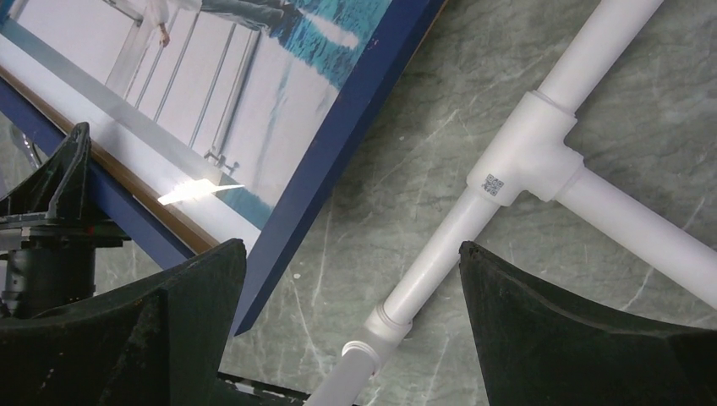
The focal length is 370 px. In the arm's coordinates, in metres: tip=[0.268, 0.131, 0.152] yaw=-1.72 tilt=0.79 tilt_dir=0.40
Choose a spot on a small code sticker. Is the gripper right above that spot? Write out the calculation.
Small code sticker: at (491, 185)
Going straight down, the gripper lands at: (449, 189)
Error right in the picture ≈ 0.036 m
Error up in the picture ≈ 0.011 m
Picture right, in the arm's axes = (cos(yaw), sin(yaw)) = (cos(-1.72), sin(-1.72)) = (-0.149, -0.989)
Picture up, in the arm's axes = (-sin(yaw), cos(yaw)) = (0.989, -0.149)
Move = error right × picture right + error up × picture up = 0.036 × (-0.149, -0.989) + 0.011 × (0.989, -0.149) = (0.006, -0.037) m
Target = tip + move = (0.268, 0.131) + (0.006, -0.037) = (0.274, 0.094) m
Length of the move = √(0.006² + (-0.037)²) = 0.037 m
Lined up (within 0.02 m)? 0.037 ≥ 0.02, so no
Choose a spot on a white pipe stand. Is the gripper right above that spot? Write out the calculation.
White pipe stand: at (528, 162)
Going straight down, the gripper lands at: (449, 189)
Error right in the picture ≈ 0.055 m
Error up in the picture ≈ 0.026 m
Picture right, in the arm's axes = (cos(yaw), sin(yaw)) = (cos(-1.72), sin(-1.72)) = (-0.149, -0.989)
Picture up, in the arm's axes = (-sin(yaw), cos(yaw)) = (0.989, -0.149)
Move = error right × picture right + error up × picture up = 0.055 × (-0.149, -0.989) + 0.026 × (0.989, -0.149) = (0.018, -0.058) m
Target = tip + move = (0.268, 0.131) + (0.018, -0.058) = (0.286, 0.073) m
Length of the move = √(0.018² + (-0.058)²) = 0.061 m
Lined up (within 0.02 m)? 0.061 ≥ 0.02, so no
